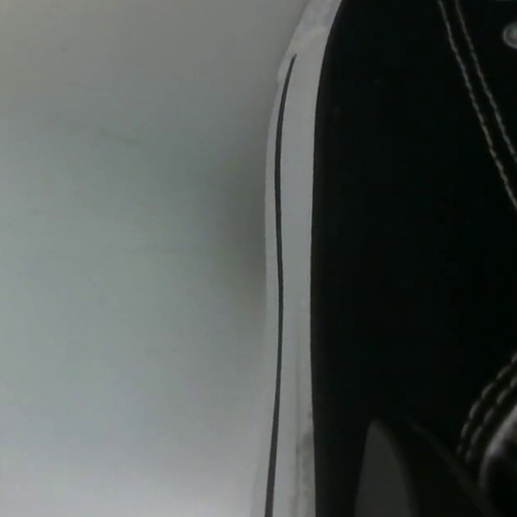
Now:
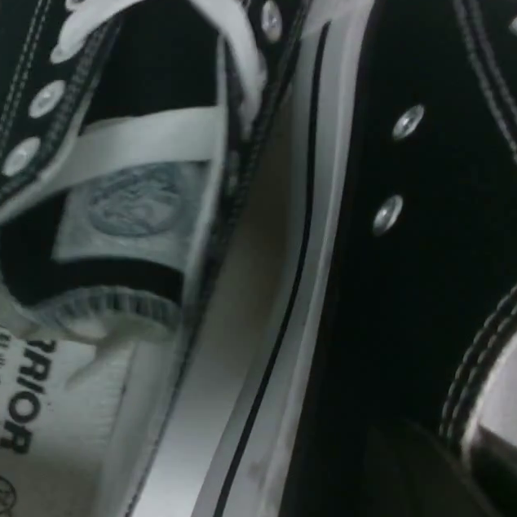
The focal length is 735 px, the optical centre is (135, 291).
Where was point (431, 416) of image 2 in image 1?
on the gripper
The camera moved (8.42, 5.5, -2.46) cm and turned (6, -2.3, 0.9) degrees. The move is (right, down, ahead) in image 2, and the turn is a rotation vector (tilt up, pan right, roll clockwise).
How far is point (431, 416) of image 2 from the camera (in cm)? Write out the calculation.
Same point in image 1: it moves with the camera, so can't triangulate
Estimated depth ≈ 10.8 cm
